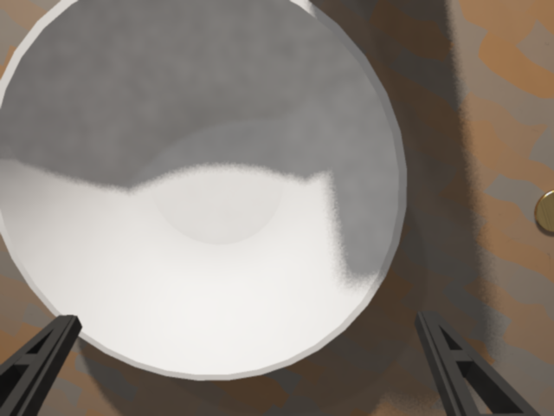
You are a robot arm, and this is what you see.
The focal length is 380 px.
distance from fingertips to the bowl at column 199, row 179: 0.10 metres
lateral correction for point column 451, row 94: right
TCP to point column 451, row 94 along tool axis: 0.11 metres
